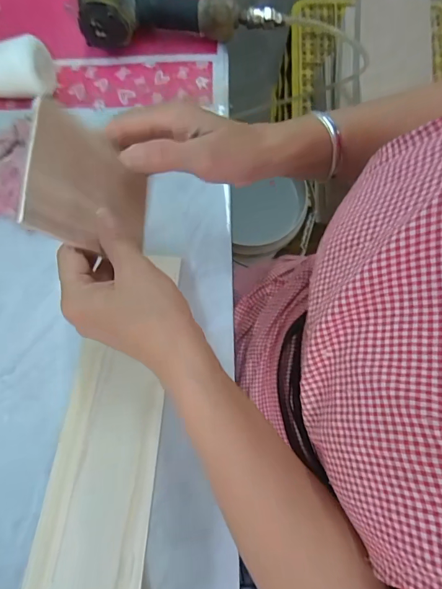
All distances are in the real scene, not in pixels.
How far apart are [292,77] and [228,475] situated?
105.1 centimetres

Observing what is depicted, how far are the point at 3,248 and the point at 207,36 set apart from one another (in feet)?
1.240

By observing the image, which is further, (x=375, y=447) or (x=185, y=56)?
(x=185, y=56)

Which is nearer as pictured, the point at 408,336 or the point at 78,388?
the point at 408,336

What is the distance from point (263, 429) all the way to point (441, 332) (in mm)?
124

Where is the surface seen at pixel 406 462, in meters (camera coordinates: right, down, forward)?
(0.085, 0.077, 0.168)

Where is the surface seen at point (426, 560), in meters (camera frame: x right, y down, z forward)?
(0.089, 0.116, 0.158)

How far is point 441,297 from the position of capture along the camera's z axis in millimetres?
188

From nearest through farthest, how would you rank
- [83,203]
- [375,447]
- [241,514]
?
[375,447] < [241,514] < [83,203]

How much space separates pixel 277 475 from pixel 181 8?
0.541 m

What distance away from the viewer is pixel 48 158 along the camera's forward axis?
237 millimetres

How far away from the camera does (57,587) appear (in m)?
0.258

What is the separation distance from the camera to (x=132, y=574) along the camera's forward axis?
268mm

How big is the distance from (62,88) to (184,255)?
0.298m

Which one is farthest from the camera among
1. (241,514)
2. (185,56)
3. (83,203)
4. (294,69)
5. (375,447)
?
(294,69)

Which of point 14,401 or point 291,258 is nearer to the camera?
point 14,401

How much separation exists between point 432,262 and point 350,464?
113 mm

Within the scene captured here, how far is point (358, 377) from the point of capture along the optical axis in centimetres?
20.2

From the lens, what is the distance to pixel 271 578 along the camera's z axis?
0.211 meters

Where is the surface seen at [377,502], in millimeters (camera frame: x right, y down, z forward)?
(78, 104, 181)

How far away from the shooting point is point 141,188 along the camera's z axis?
312 mm

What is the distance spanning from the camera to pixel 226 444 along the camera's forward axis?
0.219m

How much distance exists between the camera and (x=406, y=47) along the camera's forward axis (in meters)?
0.718
